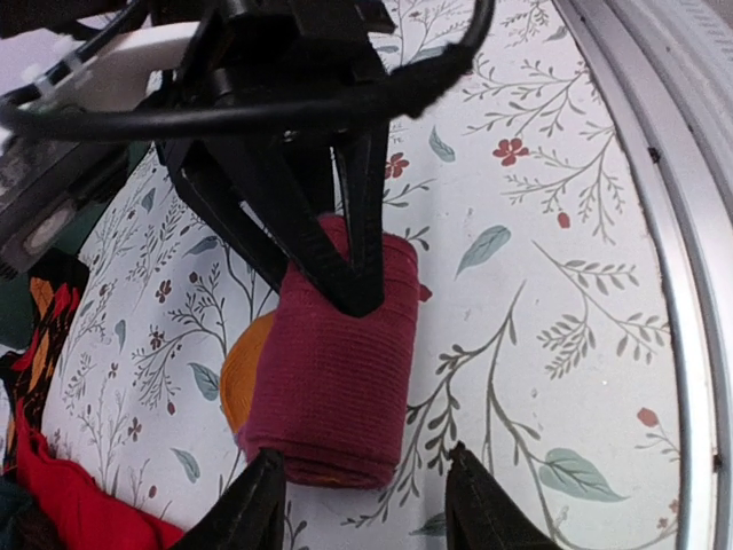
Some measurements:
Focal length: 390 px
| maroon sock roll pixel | <338, 367> |
